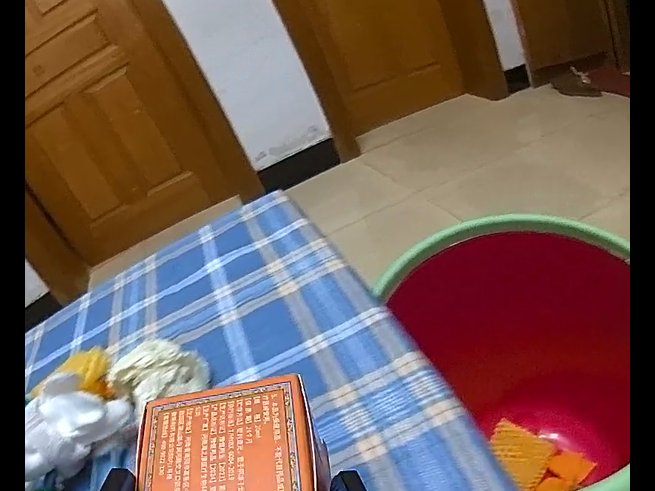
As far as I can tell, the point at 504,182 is 146.8 centimetres from the camera.
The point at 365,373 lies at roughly 24.5 centimetres from the camera.
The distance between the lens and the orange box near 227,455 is 10.2 centimetres.
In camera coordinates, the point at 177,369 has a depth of 25.4 centimetres.
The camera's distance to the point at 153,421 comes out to 11.2 centimetres.
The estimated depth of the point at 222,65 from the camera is 161.3 centimetres.
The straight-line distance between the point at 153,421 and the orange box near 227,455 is 2.6 centimetres.
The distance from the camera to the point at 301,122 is 183.1 centimetres.
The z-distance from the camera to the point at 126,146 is 180.7 centimetres.
